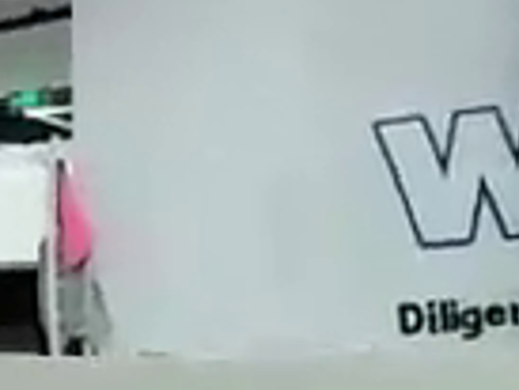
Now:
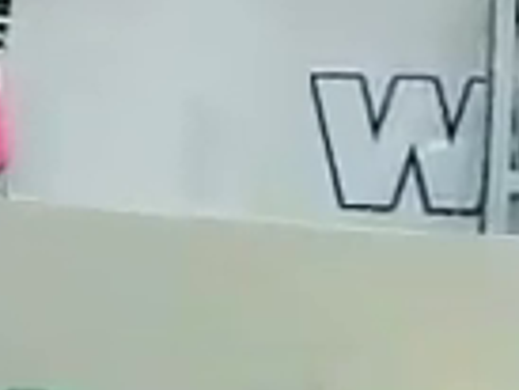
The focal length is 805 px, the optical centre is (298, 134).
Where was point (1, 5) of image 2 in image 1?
[63, 97]
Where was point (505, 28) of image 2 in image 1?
out of view
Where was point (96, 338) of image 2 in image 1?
out of view
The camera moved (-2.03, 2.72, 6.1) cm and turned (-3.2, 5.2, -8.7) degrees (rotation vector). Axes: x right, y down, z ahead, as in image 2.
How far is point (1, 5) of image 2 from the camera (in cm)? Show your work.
In image 1: (63, 97)
Lens distortion: too large to triangulate
Depth ~ 355.5 cm
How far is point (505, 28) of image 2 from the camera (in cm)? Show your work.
In image 1: out of view, so can't triangulate
Depth ~ 196.2 cm
